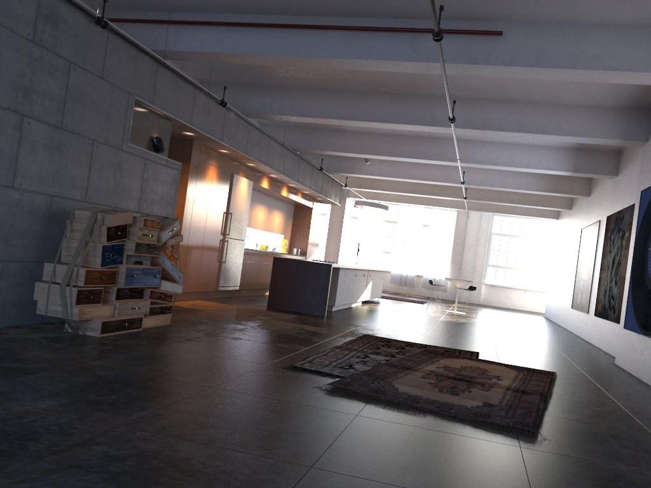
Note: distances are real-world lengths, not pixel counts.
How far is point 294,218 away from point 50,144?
10.7 metres

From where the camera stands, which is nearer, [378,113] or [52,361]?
[52,361]

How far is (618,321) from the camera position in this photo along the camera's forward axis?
32.4 ft

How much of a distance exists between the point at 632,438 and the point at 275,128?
34.7 feet

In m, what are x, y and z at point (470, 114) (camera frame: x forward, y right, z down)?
(9.26, 1.99, -2.34)

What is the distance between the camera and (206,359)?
202 inches

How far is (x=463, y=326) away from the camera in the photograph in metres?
11.9

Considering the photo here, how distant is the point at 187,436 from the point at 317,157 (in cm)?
1339

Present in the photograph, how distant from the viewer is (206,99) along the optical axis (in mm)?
8581

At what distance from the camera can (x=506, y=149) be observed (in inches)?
469

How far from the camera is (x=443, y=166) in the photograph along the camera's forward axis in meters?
15.1

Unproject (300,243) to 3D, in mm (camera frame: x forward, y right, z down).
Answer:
(16200, -1413, -382)

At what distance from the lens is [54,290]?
539 centimetres

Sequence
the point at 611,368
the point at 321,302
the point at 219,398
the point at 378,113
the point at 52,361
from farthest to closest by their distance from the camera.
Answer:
1. the point at 321,302
2. the point at 378,113
3. the point at 611,368
4. the point at 52,361
5. the point at 219,398

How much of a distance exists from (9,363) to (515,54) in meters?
5.75

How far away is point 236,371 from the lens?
4802 mm

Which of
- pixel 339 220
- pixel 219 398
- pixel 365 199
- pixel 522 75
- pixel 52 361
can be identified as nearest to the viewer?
pixel 219 398

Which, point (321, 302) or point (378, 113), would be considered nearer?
point (378, 113)

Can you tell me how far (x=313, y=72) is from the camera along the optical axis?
8.99 meters

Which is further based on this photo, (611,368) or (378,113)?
(378,113)

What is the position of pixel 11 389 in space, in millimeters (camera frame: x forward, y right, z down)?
(3487, -2091, 823)

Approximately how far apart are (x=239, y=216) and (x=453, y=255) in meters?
13.7

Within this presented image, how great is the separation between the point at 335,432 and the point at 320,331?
465 centimetres
